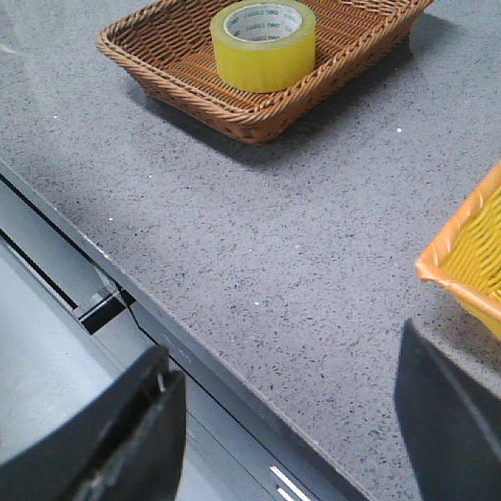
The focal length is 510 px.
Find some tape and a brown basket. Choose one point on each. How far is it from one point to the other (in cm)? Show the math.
Tape: at (260, 56), depth ≈ 50.8 cm
Brown basket: at (162, 44), depth ≈ 58.5 cm
Offset across the image ≈ 12.0 cm
Depth offset = 58.5 - 50.8 = 7.7 cm
Distance = sqrt(offset across the image^2 + depth offset^2) = sqrt(12.0^2 + 7.7^2) = 14.3 cm
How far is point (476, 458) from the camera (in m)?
0.072
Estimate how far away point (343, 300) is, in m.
0.383
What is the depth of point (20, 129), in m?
0.550
